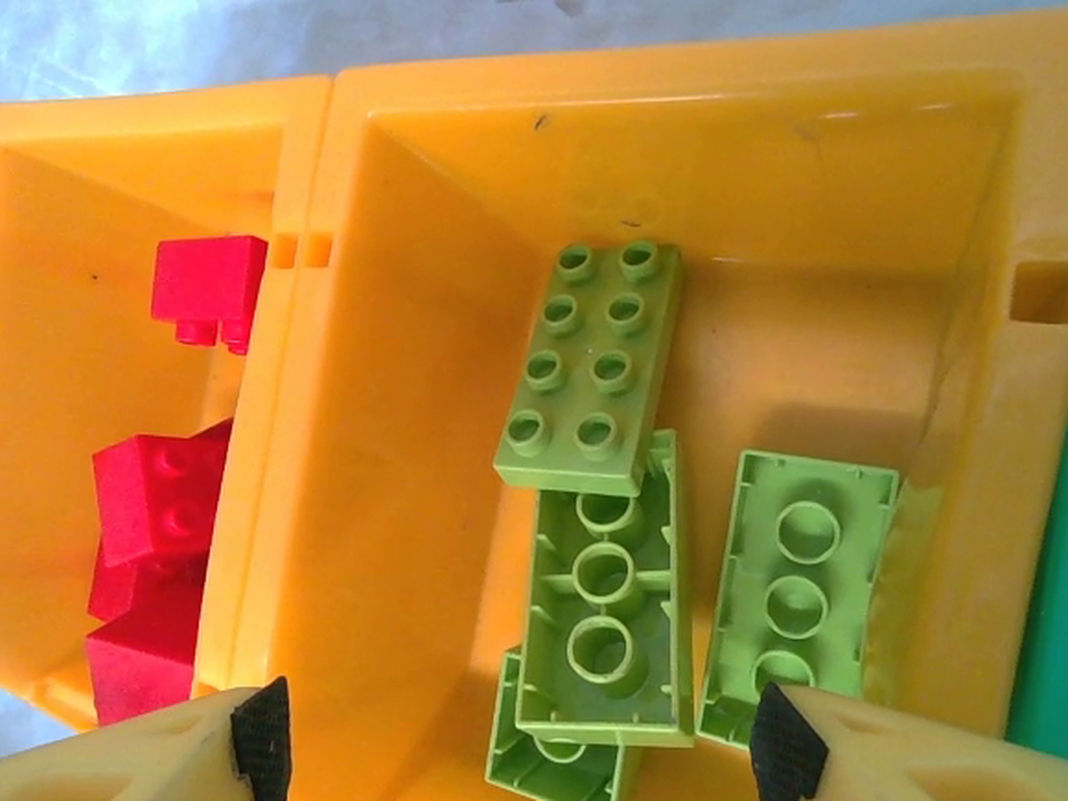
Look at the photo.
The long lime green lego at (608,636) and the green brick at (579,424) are 0.045 m apart.
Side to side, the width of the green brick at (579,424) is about 0.031 m.
